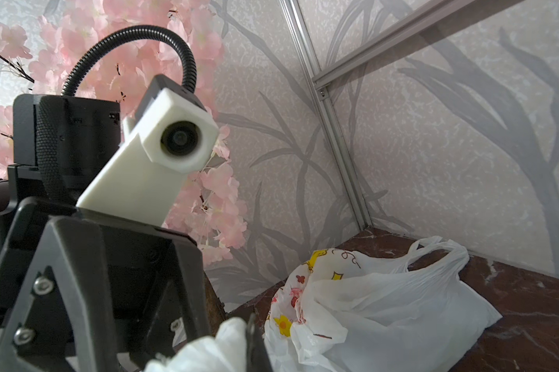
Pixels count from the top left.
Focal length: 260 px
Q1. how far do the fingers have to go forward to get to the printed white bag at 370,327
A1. approximately 0.195 m

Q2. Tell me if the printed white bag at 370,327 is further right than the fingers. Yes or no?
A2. yes

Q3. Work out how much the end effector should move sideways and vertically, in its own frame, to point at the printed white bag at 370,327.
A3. 0.186 m right, 0.255 m down

